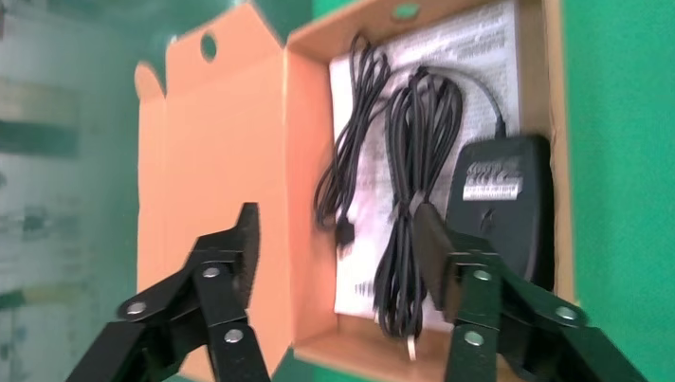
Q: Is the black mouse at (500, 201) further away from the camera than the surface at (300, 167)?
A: no
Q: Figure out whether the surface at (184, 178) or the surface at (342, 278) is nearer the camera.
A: the surface at (342, 278)
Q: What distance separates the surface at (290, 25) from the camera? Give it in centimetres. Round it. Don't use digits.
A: thirty-seven centimetres
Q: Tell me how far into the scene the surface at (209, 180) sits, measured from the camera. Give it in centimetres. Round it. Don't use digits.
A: forty-one centimetres
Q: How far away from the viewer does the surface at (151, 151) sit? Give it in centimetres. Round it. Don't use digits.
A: forty-nine centimetres
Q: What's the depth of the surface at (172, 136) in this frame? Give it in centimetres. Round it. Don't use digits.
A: forty-six centimetres
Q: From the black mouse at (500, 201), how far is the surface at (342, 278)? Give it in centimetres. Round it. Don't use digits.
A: fourteen centimetres
